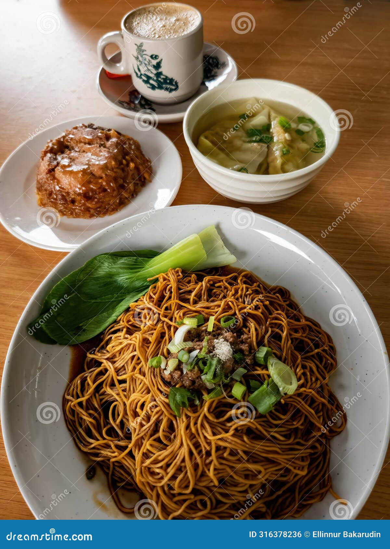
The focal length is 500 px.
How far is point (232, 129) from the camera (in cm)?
39.8
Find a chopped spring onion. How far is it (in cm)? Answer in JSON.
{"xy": [282, 375], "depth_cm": 29.6}
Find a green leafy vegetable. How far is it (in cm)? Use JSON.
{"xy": [116, 286], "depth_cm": 34.8}
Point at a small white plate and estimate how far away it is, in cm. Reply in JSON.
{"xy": [164, 112], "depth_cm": 46.6}
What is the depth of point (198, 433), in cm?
29.2
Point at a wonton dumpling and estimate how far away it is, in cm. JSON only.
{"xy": [232, 147], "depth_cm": 38.9}
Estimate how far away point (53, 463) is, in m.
0.285
